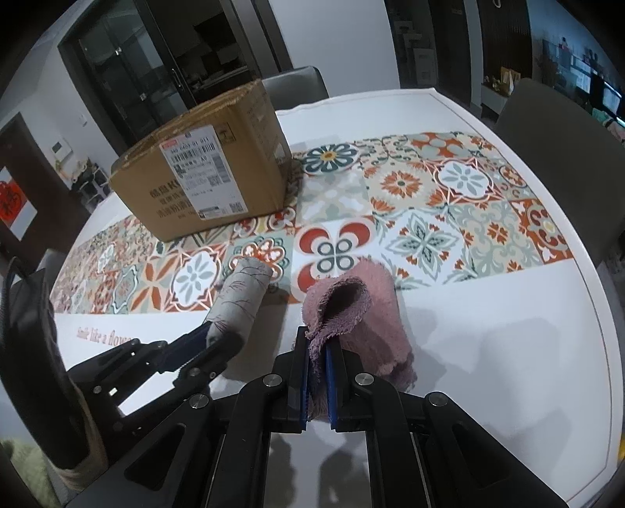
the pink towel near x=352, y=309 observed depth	109 mm
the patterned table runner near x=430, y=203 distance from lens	244 mm
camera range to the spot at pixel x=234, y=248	283 mm
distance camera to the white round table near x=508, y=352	141 mm
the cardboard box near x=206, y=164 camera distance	227 mm
